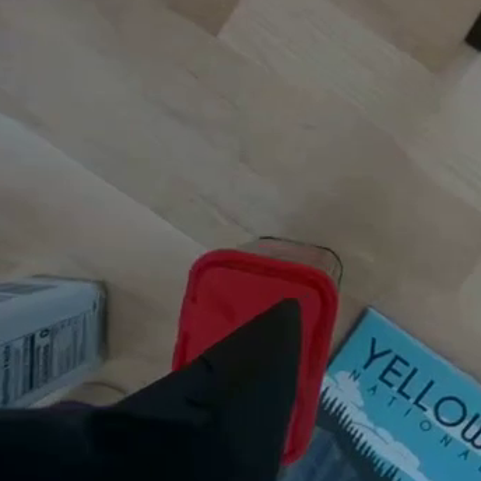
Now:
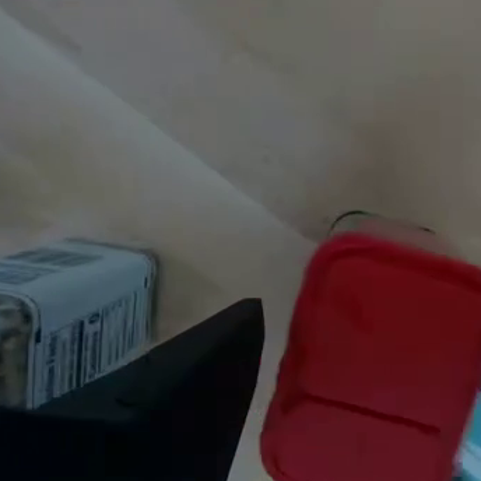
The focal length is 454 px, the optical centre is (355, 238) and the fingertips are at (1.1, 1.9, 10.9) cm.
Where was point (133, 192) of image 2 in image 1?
[86, 234]
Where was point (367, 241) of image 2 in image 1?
[228, 255]
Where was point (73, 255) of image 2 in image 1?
[34, 286]
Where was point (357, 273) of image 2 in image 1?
[222, 279]
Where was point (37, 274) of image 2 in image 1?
out of view
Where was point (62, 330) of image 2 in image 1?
[15, 341]
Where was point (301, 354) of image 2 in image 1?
[186, 338]
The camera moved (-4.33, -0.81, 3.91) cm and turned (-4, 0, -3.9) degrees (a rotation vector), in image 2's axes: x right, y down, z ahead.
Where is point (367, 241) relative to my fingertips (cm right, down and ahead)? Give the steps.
Same point in image 1: (228, 255)
Lens distortion: small
Corrected for the turn = (228, 255) rotated by (4, 0, 3.9) degrees = (228, 215)
Shift in x = 228 - 367 = -139 px
Pixels from centre = 228 - 355 = -127 px
Depth = (focal length * move right - pixels from centre * move ahead) / shift = (454 * (-4.33) - (-127) * 3.91) / (-139) = (-1965.82 - (-496.57)) / (-139) = -1469.25 / (-139) = 10.6 cm
Right of the camera = (x - centre x) * depth / focal length = (367 - 355) * 10.6 / 454 = 0.3 cm
Down from the camera = (y - centre y) * depth / focal length = (241 - 238) * 10.6 / 454 = 0.1 cm
Offset = (right, down, depth) - fingertips = (0.3, 0.1, 10.6) - (1.1, 1.9, 10.9) = (-0.8, -1.8, -0.3) cm
Is that point where the fingertips would close? maybe
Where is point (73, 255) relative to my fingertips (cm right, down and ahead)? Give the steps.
Same point in image 1: (34, 286)
Lens distortion: small, but the shift is too small to rely on once the turn is undone
Estimated depth: about 15.7 cm
Right of the camera = (x - centre x) * depth / focal length = (73 - 355) * 15.7 / 454 = -9.8 cm
Down from the camera = (y - centre y) * depth / focal length = (255 - 238) * 15.7 / 454 = 0.6 cm
Offset = (right, down, depth) - fingertips = (-9.8, 0.6, 15.7) - (1.1, 1.9, 10.9) = (-10.9, -1.3, 4.8) cm
Is that point where the fingertips would close? no
